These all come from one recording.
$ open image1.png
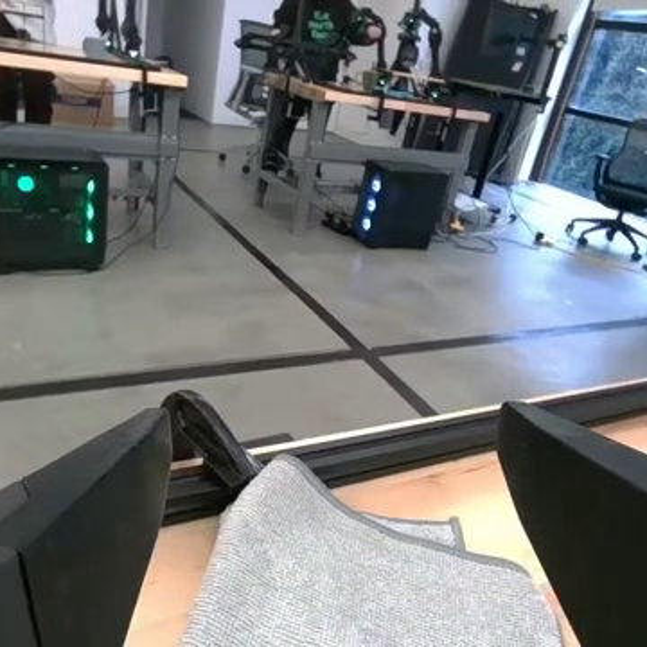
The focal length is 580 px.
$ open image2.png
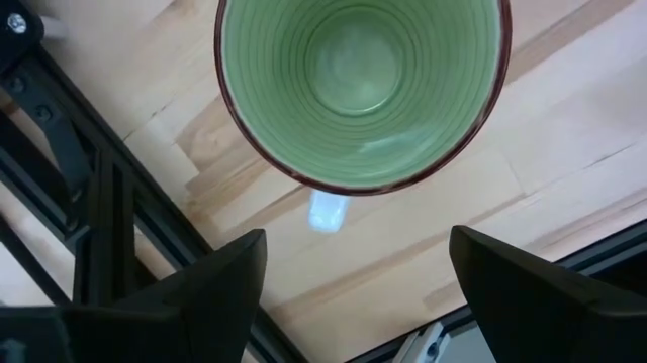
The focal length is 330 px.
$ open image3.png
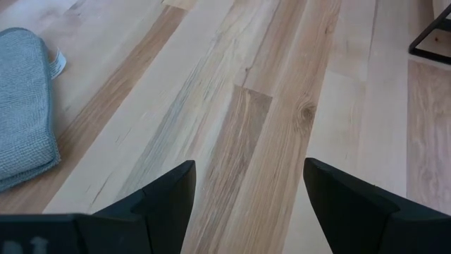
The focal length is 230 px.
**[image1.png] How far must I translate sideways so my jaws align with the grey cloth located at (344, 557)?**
2.0 cm to the right.

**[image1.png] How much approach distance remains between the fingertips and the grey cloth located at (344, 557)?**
12.5 cm.

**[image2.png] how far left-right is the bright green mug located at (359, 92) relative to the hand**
0.9 cm to the right.

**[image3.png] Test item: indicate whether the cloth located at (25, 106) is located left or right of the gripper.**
Left.

